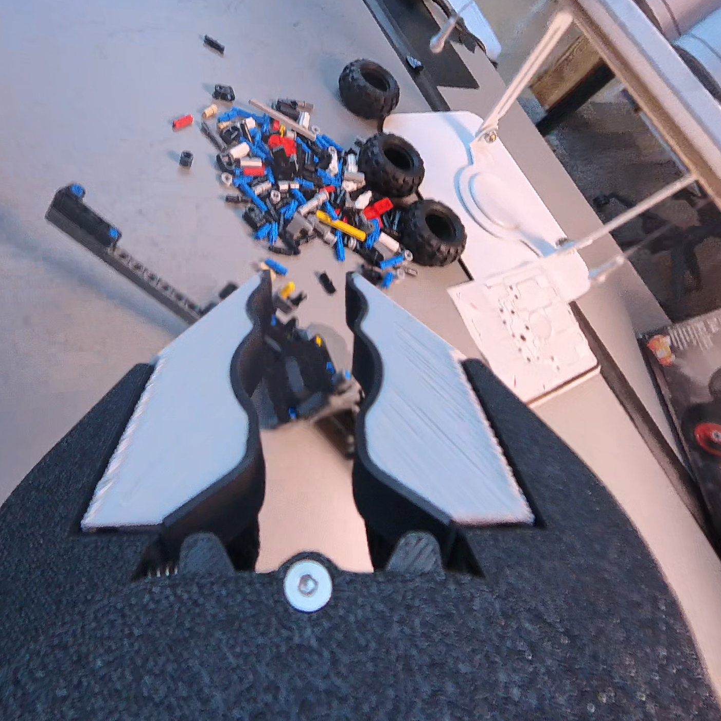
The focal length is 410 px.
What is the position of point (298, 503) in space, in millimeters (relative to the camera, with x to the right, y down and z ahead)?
(-33, 72, 217)

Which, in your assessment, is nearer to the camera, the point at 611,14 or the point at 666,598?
the point at 666,598

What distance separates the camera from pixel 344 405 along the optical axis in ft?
0.707

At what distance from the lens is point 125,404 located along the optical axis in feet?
0.261

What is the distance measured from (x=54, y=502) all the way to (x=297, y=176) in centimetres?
27.2

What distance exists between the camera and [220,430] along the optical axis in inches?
3.02

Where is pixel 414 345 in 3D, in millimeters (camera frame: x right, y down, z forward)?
(12, -4, 103)

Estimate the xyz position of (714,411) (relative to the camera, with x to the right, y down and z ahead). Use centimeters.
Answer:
(29.2, 4.0, 39.2)

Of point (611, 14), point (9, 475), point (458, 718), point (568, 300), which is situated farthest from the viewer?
point (568, 300)

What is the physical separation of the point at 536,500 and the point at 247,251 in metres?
0.222

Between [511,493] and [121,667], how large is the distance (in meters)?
0.058

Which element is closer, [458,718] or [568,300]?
[458,718]

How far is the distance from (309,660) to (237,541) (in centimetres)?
16.3

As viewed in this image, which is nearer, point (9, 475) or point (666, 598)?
point (666, 598)

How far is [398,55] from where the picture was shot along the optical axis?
0.423 metres

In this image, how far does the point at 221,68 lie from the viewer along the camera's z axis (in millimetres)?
288

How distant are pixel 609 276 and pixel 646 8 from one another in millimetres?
276

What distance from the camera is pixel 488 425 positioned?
0.084 m

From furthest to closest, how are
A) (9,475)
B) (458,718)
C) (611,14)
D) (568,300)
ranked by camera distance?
(568,300) > (611,14) > (9,475) > (458,718)

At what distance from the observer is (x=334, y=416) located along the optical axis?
0.236m

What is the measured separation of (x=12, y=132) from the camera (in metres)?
0.194

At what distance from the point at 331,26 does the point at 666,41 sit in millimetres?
289

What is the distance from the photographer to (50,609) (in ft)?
0.170
